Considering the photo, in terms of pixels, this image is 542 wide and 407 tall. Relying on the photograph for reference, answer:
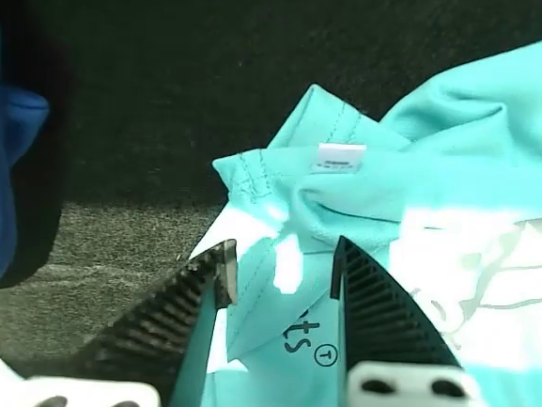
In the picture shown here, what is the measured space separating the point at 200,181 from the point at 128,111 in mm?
35

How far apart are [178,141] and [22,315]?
10.2 cm

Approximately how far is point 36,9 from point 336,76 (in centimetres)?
10.0

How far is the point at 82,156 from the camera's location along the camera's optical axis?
15.3 cm

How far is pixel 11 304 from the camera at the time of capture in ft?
0.582

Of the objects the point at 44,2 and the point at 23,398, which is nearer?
the point at 23,398

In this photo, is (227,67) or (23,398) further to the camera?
(227,67)

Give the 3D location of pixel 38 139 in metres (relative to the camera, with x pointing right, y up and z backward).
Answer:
(-0.083, 0.023, -0.153)

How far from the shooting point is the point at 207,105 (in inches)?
5.75

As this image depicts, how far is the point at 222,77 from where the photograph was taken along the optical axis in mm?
143

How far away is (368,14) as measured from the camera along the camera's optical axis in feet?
0.448

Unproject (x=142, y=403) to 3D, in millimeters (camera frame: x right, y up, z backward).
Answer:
(-22, -34, -73)

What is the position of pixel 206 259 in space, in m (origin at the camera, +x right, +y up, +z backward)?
(-0.019, -0.016, -0.123)

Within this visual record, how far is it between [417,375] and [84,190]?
129mm

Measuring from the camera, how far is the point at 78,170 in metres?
0.155

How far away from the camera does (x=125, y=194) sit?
15.8 centimetres

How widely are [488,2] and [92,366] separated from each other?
0.151 metres

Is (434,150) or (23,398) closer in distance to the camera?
(23,398)

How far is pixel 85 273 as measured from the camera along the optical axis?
170mm

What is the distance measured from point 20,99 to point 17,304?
0.086 m

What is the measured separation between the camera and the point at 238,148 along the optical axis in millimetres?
152
